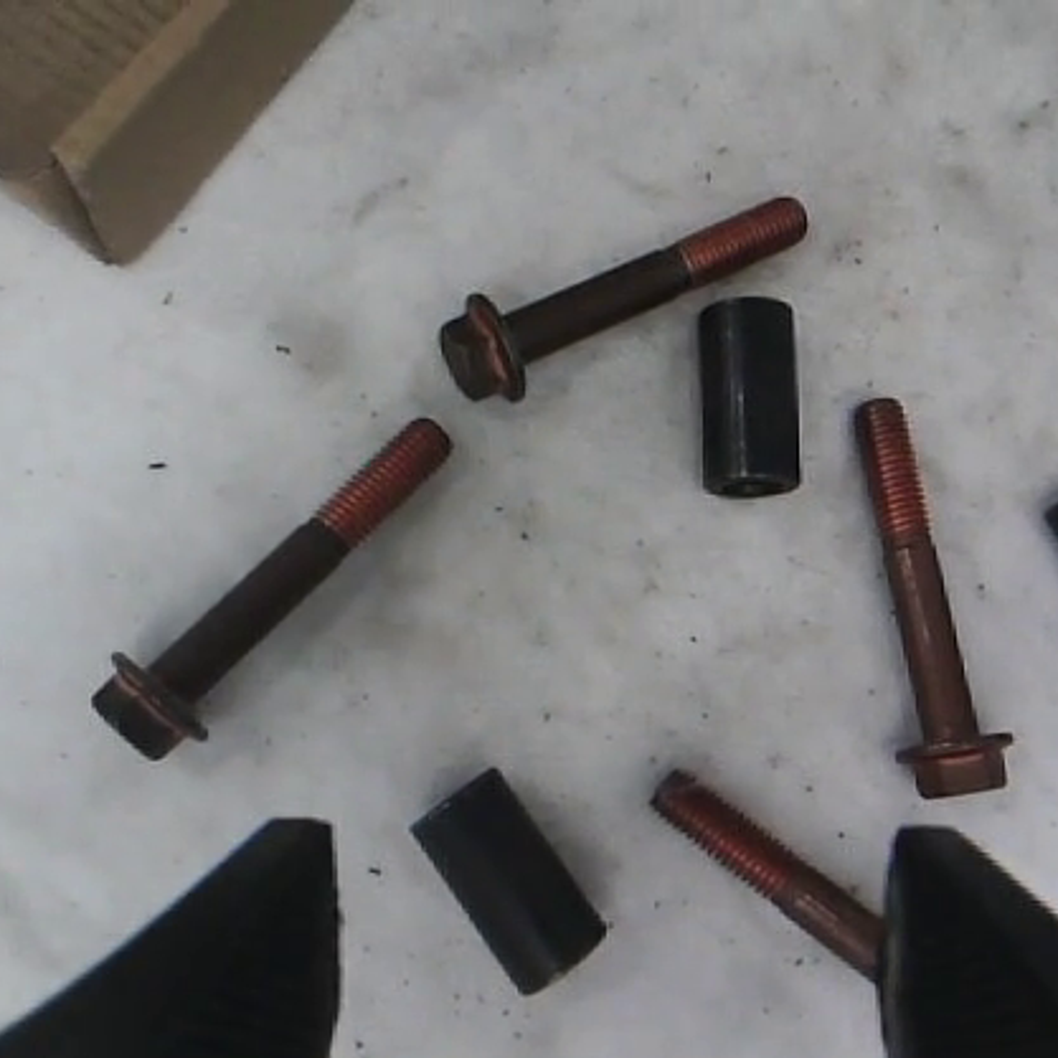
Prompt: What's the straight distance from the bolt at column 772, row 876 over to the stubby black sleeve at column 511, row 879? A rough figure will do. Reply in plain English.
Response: Just about 2 in.

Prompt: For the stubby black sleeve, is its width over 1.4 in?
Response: no

